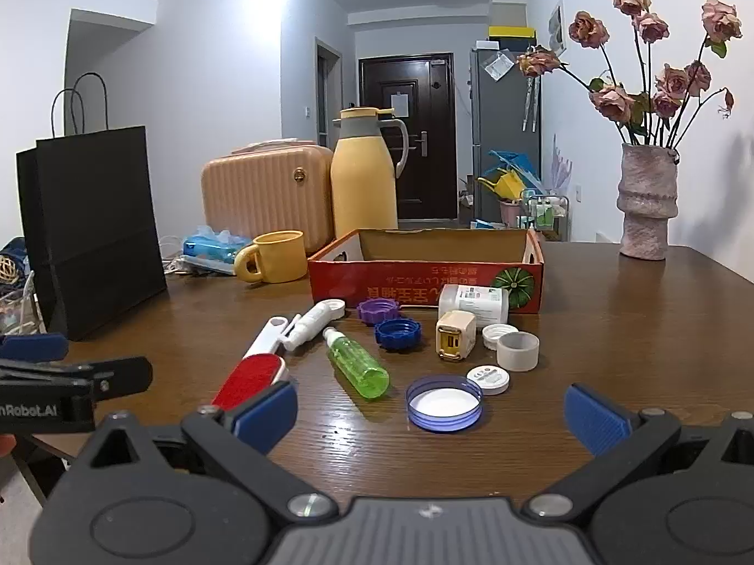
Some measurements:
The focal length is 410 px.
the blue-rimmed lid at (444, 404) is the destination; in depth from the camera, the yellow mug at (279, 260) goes closer
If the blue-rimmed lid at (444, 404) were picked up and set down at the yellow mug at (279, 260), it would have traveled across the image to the left.
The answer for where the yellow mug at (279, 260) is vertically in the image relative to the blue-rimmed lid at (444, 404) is up.
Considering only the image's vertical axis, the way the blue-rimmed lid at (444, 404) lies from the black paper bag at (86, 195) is down.
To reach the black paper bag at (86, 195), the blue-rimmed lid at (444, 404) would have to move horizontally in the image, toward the left.
